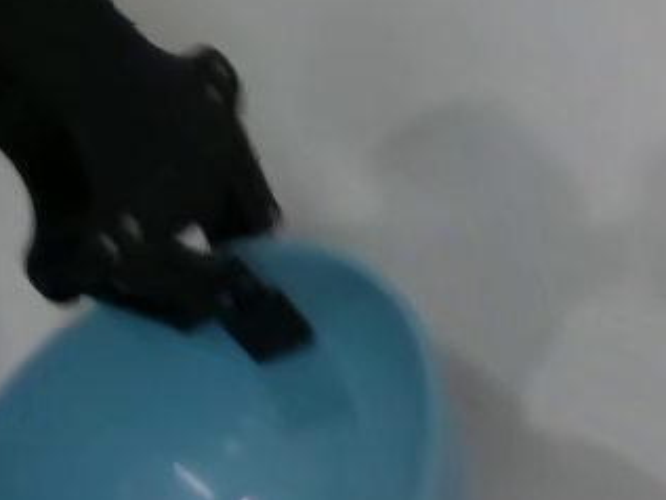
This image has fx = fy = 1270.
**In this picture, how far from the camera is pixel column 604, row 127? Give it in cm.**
48.8 cm

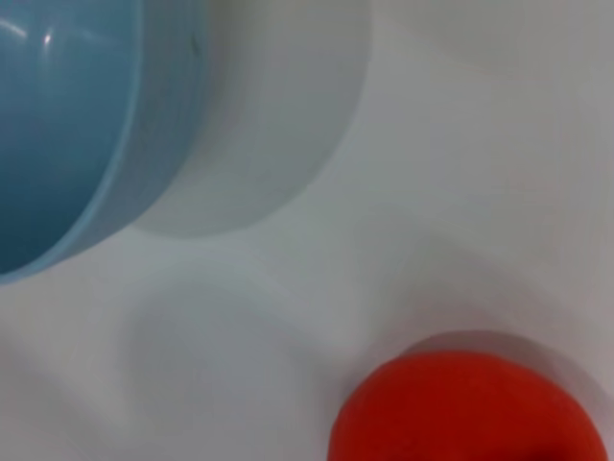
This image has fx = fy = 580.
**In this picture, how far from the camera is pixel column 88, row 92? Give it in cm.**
25.7 cm

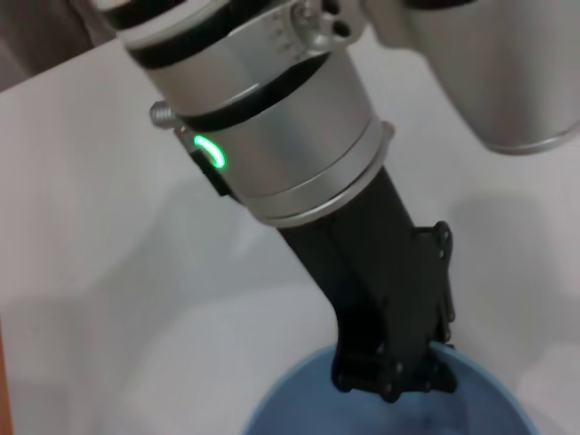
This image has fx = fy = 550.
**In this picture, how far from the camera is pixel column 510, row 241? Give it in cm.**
39.0 cm

